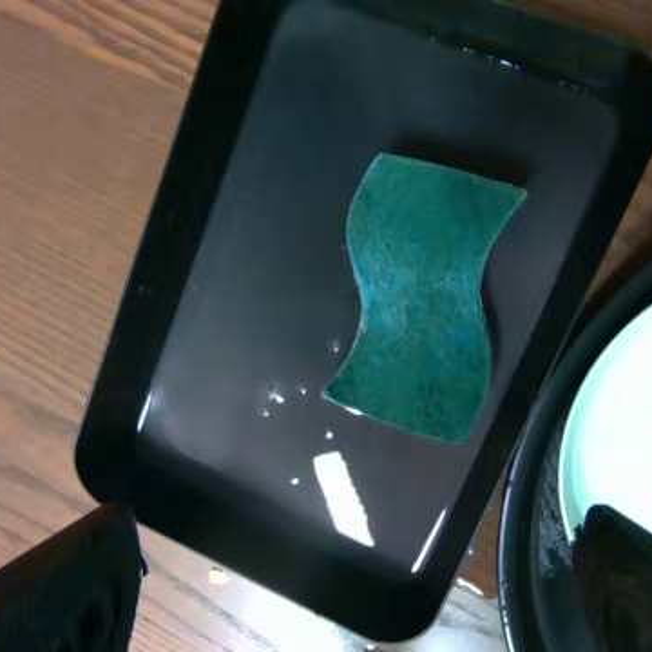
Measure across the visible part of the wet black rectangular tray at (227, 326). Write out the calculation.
Real size ≈ 19.1 cm
Opposite edges: (161, 184), (550, 366)
Apparent size = √((550 − 161)² + (366 − 184)²) = 429 px
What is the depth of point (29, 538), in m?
0.340
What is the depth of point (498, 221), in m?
0.245
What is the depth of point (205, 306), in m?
0.304
